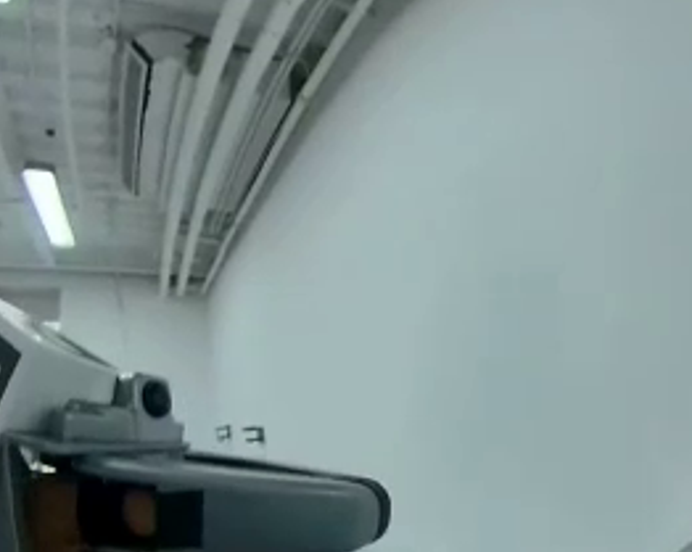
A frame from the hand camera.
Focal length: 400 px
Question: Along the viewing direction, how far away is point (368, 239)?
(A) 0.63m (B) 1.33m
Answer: B

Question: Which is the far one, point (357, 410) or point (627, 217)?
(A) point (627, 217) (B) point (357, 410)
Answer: B

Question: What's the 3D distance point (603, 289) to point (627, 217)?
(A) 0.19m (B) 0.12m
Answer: B

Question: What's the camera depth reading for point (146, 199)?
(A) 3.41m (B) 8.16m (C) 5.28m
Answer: A

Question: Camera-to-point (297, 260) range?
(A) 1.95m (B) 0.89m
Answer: A

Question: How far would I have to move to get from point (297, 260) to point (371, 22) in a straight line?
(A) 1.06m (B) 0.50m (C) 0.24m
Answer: A

